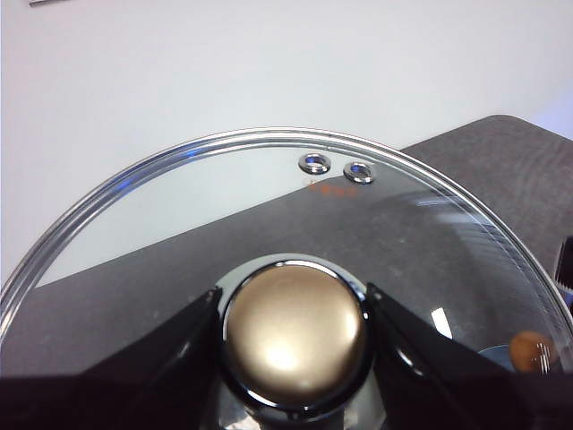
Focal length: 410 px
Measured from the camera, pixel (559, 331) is 7.0 inches away.
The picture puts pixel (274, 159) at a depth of 35.7 inches.
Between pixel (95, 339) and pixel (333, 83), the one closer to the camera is pixel (95, 339).
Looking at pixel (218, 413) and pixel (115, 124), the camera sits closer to pixel (218, 413).
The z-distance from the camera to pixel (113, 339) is 27.0 inches.
